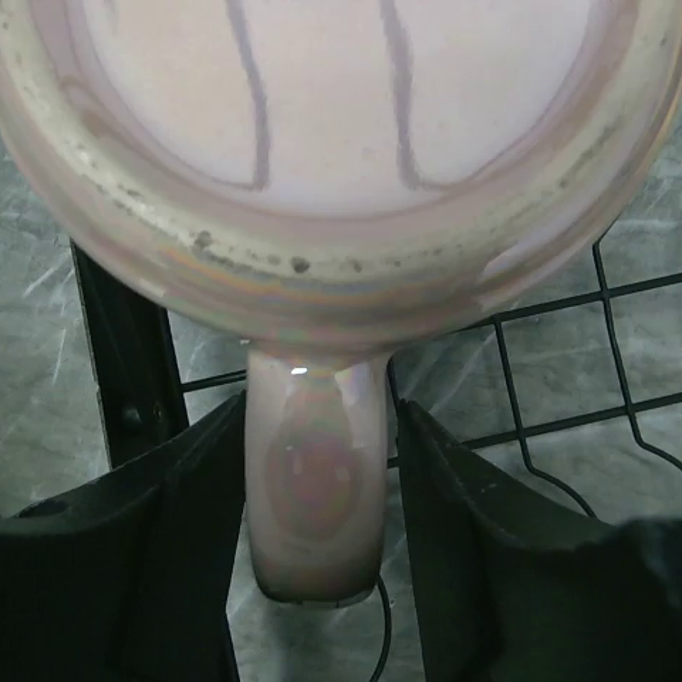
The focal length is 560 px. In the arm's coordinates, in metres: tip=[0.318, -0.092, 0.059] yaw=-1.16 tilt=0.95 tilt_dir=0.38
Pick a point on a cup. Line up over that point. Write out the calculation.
Cup: at (334, 181)
Going straight down, the gripper lands at: (324, 410)
Offset right in the image ≈ 0.002 m
Offset up in the image ≈ 0.039 m
Image right, in the arm's axes = (cos(yaw), sin(yaw)) = (cos(-1.16), sin(-1.16)) = (0.399, -0.917)
Image up, in the arm's axes = (-sin(yaw), cos(yaw)) = (0.917, 0.399)
Move = offset right × image right + offset up × image up = 0.002 × (0.399, -0.917) + 0.039 × (0.917, 0.399) = (0.037, 0.014) m
Goal = tip + move = (0.318, -0.092) + (0.037, 0.014) = (0.355, -0.078) m
Distance to move = √(0.037² + 0.014²) = 0.040 m
Lined up before the move (within 0.02 m)? 0.040 ≥ 0.02, so no
